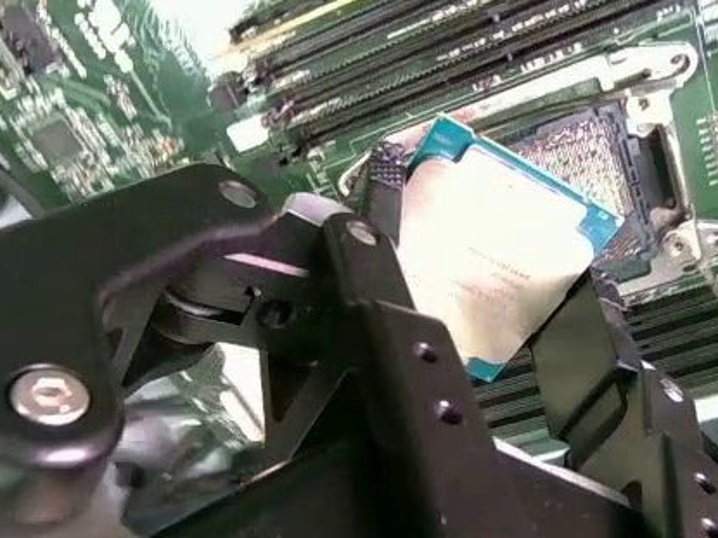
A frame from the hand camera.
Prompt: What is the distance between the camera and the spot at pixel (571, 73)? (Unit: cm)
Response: 17.7

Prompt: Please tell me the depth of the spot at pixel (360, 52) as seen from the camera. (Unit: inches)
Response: 7.1

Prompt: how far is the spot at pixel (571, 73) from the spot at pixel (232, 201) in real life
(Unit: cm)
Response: 11.2

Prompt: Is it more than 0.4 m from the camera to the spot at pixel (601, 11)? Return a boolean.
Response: false

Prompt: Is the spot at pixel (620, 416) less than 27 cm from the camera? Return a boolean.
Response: true

